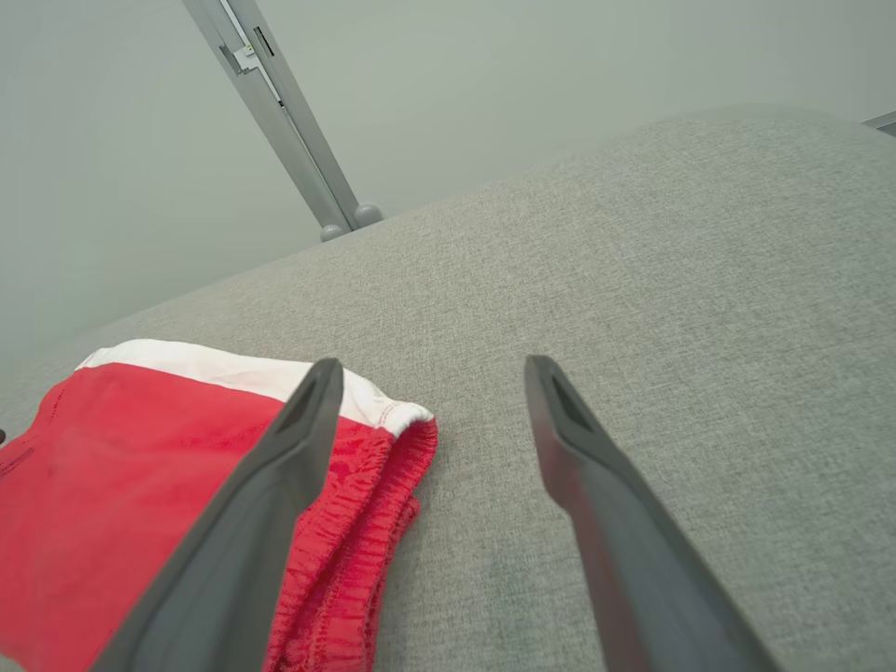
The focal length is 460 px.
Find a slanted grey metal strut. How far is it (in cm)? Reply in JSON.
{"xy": [287, 122], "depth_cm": 59.7}
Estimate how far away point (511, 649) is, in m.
0.135
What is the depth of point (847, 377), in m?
0.155
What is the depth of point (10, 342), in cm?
79.6
